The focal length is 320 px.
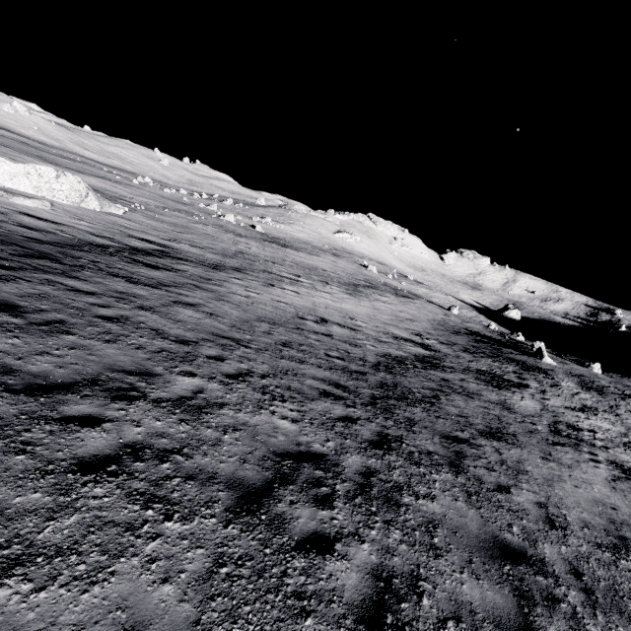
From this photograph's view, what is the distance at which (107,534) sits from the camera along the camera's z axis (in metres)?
3.60

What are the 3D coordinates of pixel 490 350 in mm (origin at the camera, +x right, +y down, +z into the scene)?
(15219, 3044, 27438)

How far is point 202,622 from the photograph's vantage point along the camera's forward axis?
3.13 m

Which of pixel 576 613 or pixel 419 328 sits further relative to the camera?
pixel 419 328

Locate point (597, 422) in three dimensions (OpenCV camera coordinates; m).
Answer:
(15.64, 5.92, 17.47)

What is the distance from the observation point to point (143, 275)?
46.7ft

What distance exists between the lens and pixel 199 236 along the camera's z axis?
3234 cm

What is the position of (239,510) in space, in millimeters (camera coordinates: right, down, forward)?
(-1105, 2816, 4562)

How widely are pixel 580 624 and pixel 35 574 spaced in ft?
23.8

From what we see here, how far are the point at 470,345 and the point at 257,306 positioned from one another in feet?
65.0

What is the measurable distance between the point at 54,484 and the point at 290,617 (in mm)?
3245

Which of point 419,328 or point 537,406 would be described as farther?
point 419,328

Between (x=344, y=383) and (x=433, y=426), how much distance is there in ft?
10.2

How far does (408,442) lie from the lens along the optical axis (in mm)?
8492

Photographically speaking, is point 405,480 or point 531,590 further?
point 405,480

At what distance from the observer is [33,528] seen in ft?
11.1

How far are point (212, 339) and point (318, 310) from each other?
1098 cm

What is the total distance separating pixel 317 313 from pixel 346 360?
6910 millimetres

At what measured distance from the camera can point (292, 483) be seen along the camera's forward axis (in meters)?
5.49

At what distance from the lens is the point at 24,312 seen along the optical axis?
305 inches

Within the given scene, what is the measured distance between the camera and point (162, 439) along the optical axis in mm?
5359

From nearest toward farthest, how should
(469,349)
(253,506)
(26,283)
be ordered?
(253,506), (26,283), (469,349)

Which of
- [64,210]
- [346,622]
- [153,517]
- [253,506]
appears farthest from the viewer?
[64,210]
